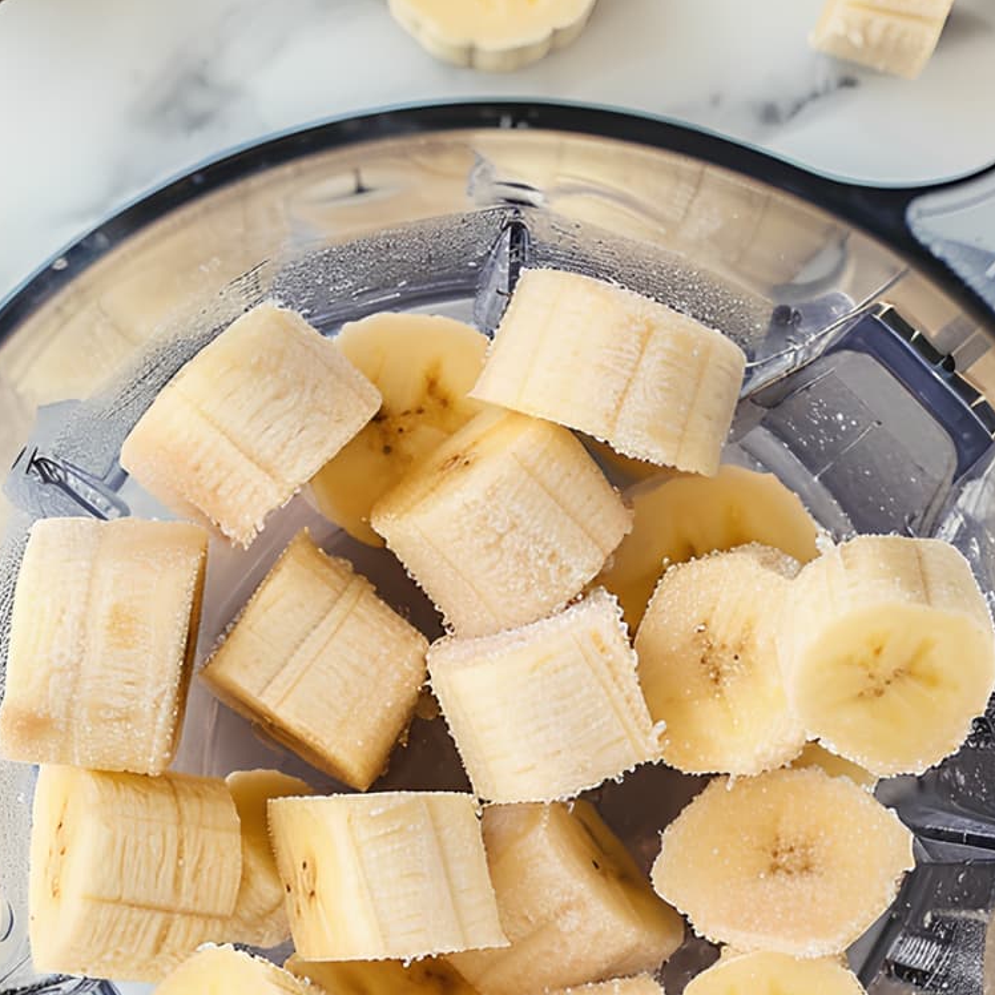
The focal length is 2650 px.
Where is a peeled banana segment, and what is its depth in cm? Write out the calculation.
Position in the image: (615, 369)
Opposite edges: (499, 325), (732, 414)
Size in the image = sqrt((732 - 499)^2 + (414 - 325)^2) = 249 px
True size ≈ 3.1 cm
Depth = focal length * true size / size in the image = 2650 * 3.1 / 249 = 33.0 cm
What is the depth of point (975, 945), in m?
0.356
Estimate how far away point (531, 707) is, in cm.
32.2
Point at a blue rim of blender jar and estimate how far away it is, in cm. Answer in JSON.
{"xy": [397, 129], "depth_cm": 34.0}
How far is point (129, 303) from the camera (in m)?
0.344
